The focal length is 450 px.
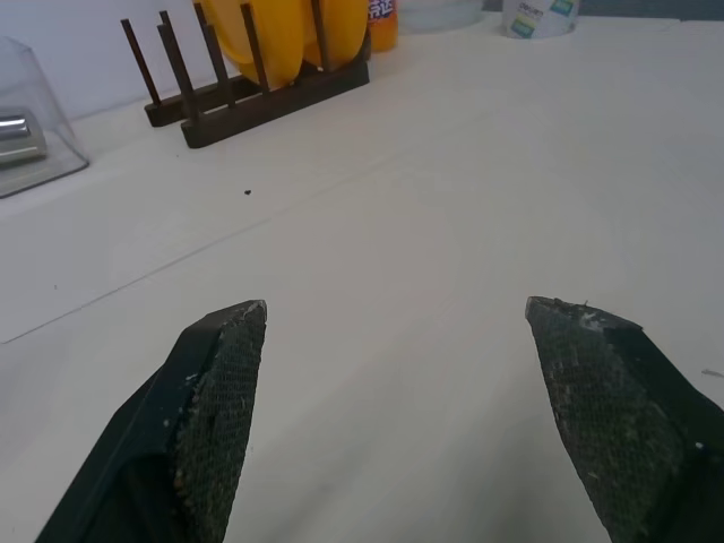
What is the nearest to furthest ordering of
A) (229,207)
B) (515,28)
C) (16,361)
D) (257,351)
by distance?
(257,351) < (16,361) < (229,207) < (515,28)

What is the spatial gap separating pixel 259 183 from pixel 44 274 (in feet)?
0.464

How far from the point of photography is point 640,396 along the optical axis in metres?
0.063

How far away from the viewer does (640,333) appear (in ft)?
0.240

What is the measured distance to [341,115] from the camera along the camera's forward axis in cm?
40.1

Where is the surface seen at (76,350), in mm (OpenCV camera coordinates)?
(-132, 36, 205)

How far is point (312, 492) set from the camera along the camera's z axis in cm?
12.6

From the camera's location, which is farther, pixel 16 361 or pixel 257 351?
pixel 16 361

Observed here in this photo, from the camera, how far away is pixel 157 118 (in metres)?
0.442

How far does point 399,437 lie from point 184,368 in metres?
0.088

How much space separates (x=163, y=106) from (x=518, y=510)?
46.5 centimetres

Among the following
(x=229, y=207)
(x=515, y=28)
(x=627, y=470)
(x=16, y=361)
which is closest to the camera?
(x=627, y=470)

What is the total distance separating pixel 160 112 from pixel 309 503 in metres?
0.431

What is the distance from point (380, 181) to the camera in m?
0.290

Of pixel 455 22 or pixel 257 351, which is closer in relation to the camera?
pixel 257 351

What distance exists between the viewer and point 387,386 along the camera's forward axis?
0.157 metres

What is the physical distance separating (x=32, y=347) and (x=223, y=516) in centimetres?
19.2

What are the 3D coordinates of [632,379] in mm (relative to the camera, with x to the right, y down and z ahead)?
(40, 16, 65)

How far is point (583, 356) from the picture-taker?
0.255ft

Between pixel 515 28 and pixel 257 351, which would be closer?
pixel 257 351

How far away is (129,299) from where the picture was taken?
22.9cm

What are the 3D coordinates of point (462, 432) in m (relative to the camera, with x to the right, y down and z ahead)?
(0.030, 0.048, 0.134)

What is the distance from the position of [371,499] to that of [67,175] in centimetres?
38.9
